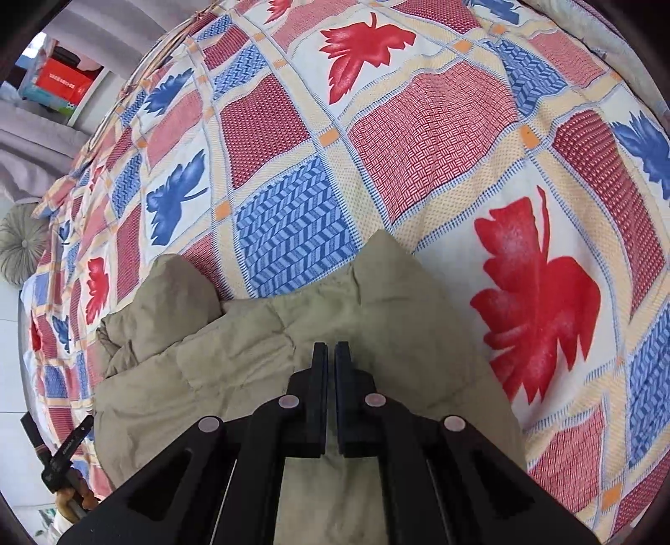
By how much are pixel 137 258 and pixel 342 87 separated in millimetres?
351

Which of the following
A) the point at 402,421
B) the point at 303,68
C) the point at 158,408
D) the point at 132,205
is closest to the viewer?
the point at 402,421

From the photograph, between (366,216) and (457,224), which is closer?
(457,224)

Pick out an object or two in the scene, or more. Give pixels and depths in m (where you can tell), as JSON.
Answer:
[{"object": "red box", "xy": [63, 82]}, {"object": "coat", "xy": [251, 356], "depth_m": 0.145}]

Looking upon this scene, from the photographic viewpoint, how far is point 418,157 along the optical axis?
0.152m

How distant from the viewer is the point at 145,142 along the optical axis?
340mm

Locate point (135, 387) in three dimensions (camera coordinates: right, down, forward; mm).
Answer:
(-157, 82, 154)

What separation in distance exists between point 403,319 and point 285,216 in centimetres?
12.7

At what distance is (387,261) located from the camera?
12.8 cm

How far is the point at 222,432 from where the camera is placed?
0.214 ft

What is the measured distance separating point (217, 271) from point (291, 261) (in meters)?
0.081

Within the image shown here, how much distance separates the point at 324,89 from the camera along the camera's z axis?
0.206 meters

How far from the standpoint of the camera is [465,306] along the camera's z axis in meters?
0.132

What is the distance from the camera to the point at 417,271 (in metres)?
0.122

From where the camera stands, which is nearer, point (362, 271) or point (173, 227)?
point (362, 271)

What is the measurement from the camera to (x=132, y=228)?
0.330 meters

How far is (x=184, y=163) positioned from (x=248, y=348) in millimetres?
284

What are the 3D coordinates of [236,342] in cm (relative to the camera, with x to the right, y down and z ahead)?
(-5.6, 3.4, 14.7)
